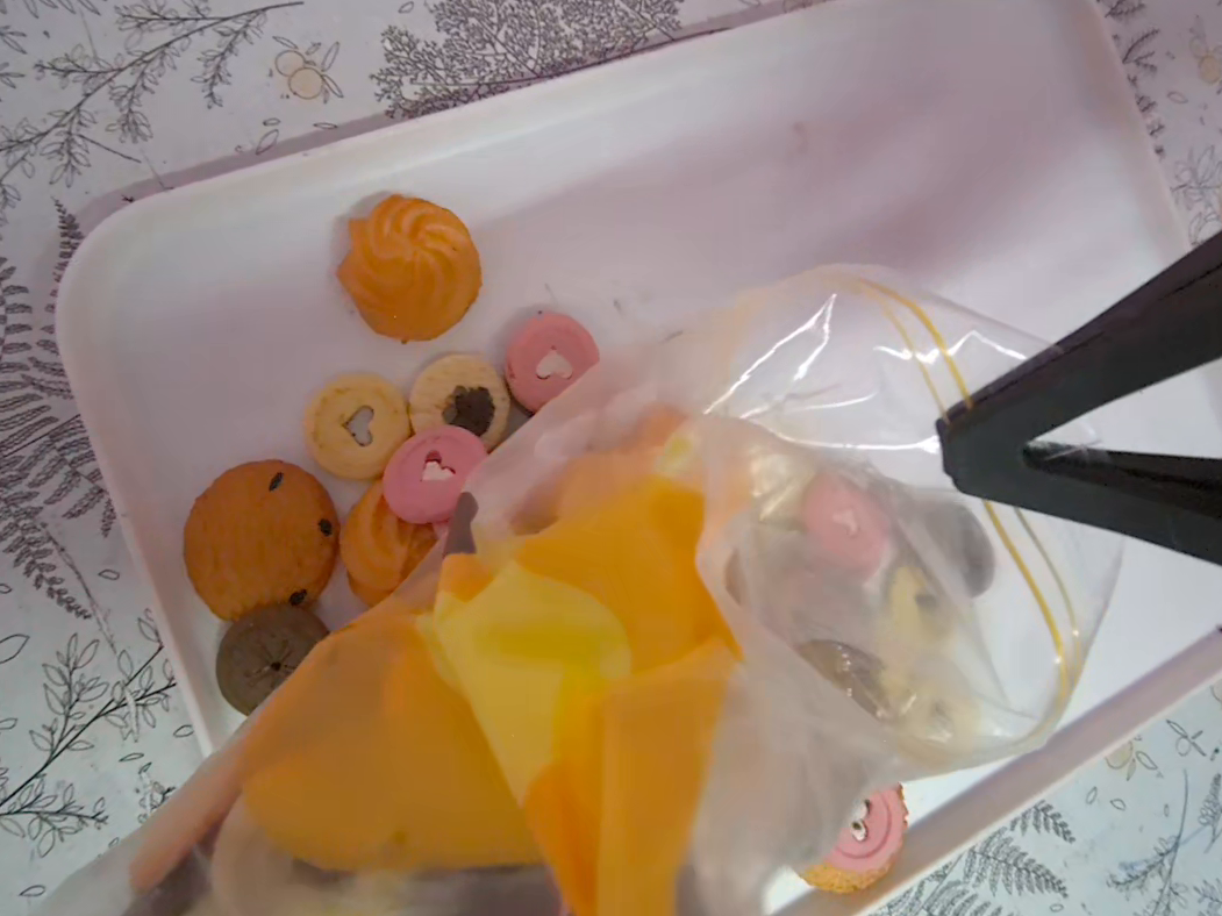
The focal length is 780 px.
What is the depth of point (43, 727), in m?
0.212
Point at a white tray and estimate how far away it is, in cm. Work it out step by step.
Location: (910, 127)
Opposite edges: (115, 503), (1104, 25)
Apparent size = √((1104 − 115)² + (503 − 25)²) = 1098 px
True size ≈ 38.7 cm
Depth = focal length × true size ÷ apparent size = 780 × 38.7 ÷ 1098 = 27.5 cm
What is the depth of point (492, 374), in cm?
24.5
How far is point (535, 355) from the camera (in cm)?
24.8
